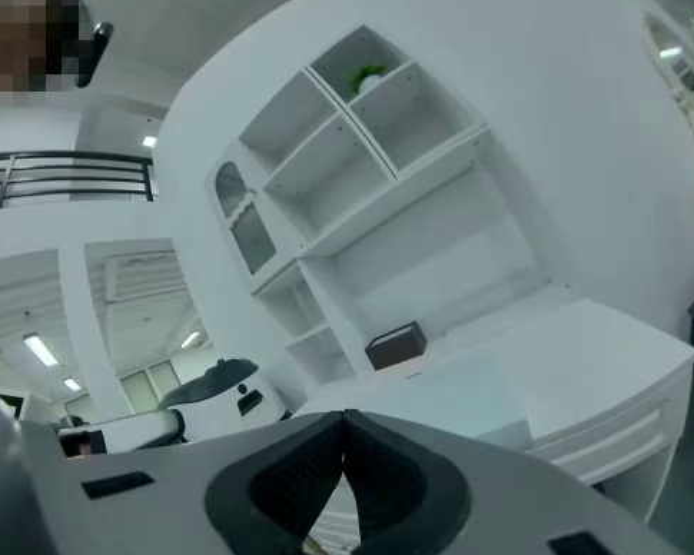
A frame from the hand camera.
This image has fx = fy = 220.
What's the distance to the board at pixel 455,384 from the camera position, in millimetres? It's roughly 317 mm from the lens.
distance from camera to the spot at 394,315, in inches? 33.4 in from the camera.
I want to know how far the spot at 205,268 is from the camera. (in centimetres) It's about 138.4 cm away.
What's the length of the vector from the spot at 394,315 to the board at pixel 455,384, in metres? 0.534 m or so.
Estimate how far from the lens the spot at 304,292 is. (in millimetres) Roughly 1016 mm from the viewpoint.
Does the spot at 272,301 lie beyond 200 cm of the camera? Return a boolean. False
